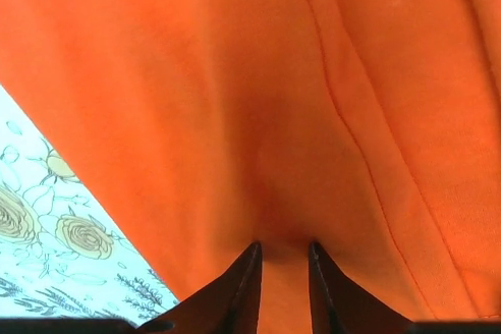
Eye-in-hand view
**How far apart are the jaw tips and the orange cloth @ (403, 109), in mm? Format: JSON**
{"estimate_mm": 68}

